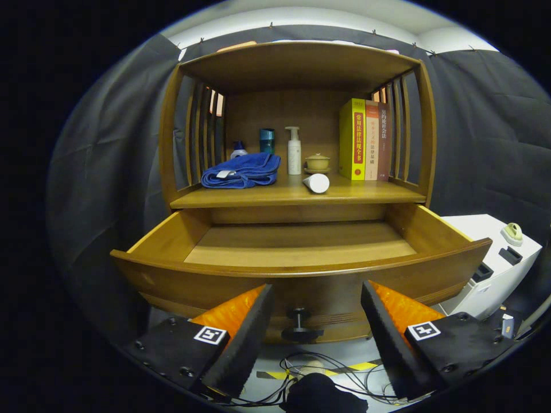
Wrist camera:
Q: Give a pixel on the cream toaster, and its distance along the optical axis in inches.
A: Cream toaster not visible.
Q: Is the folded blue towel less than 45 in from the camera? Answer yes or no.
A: Yes.
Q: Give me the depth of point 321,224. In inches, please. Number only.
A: 19.9
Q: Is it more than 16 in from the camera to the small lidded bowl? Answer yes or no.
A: Yes.
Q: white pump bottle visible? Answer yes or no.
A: Yes.
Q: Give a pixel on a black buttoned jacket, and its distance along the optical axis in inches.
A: Not visible.
